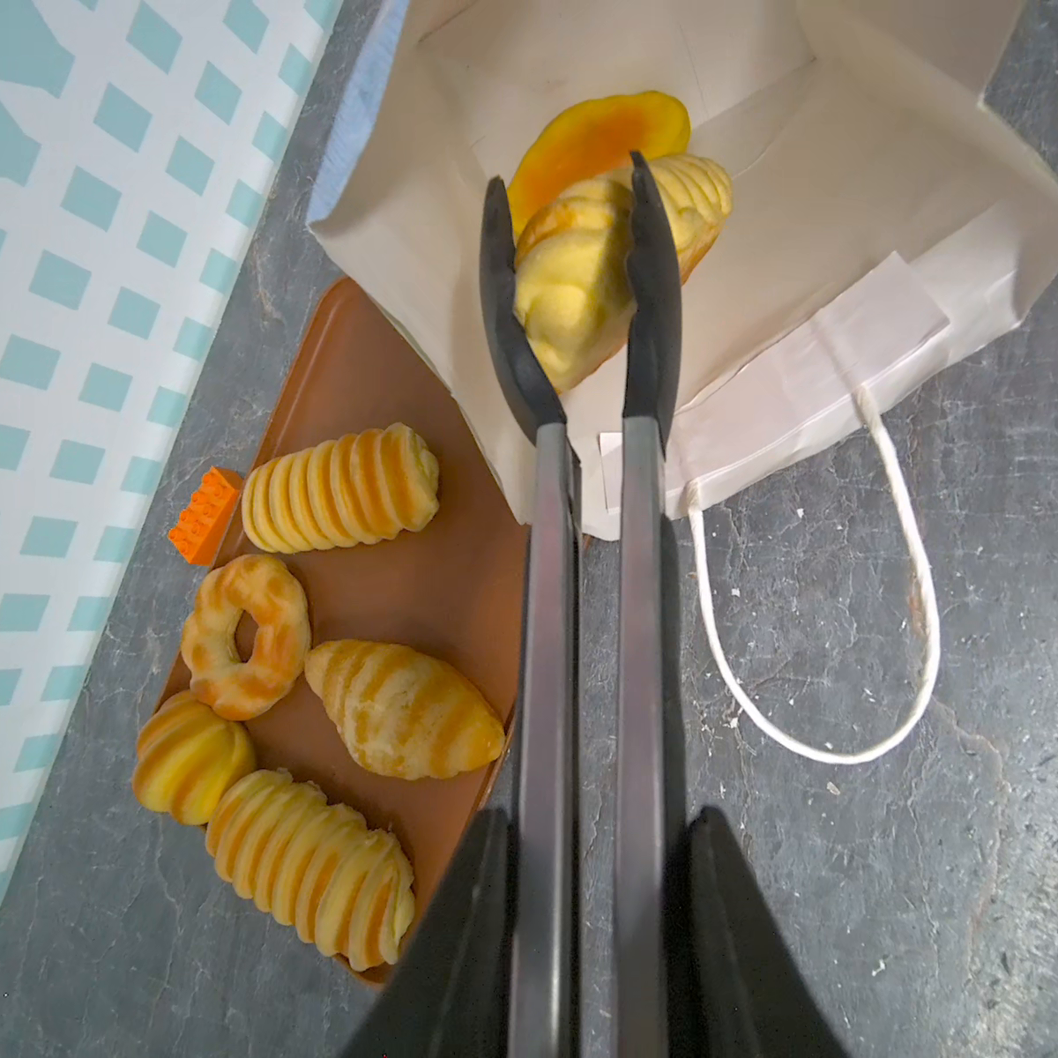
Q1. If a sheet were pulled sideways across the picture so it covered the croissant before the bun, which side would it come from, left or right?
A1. right

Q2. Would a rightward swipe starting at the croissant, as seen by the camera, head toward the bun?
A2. no

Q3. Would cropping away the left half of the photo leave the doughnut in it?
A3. no

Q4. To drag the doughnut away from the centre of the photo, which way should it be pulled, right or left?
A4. left

